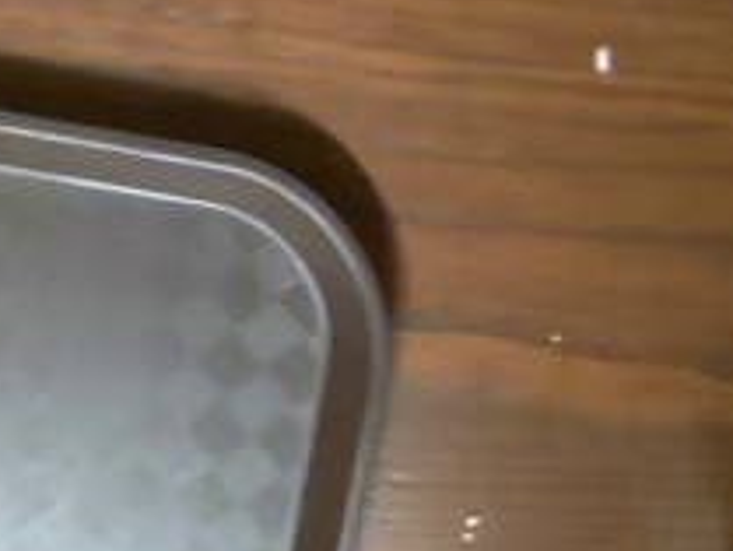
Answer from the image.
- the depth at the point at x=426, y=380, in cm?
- 29.1 cm
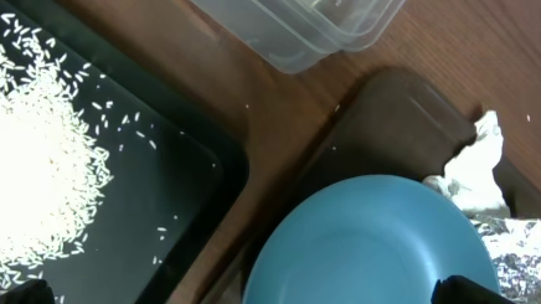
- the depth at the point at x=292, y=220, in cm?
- 28.4 cm
